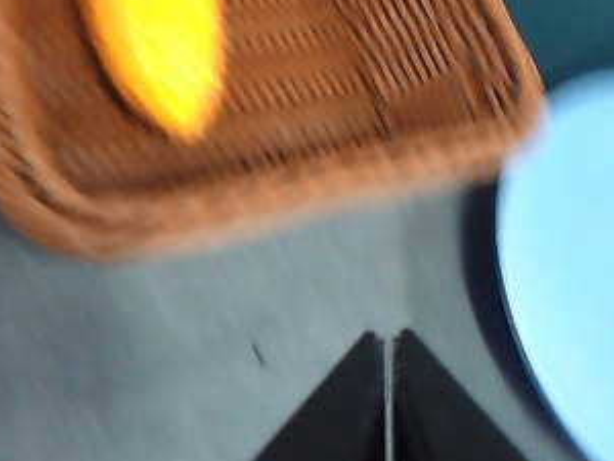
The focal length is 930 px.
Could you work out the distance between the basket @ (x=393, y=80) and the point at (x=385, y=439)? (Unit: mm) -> 271
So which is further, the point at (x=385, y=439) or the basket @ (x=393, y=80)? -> basket @ (x=393, y=80)
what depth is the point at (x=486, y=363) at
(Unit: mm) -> 359
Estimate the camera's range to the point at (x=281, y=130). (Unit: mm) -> 354
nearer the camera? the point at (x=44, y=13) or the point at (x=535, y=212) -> point at (x=44, y=13)
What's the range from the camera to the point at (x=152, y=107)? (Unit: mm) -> 311
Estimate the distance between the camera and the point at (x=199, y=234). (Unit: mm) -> 272
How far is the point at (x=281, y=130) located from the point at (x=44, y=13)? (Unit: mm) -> 95
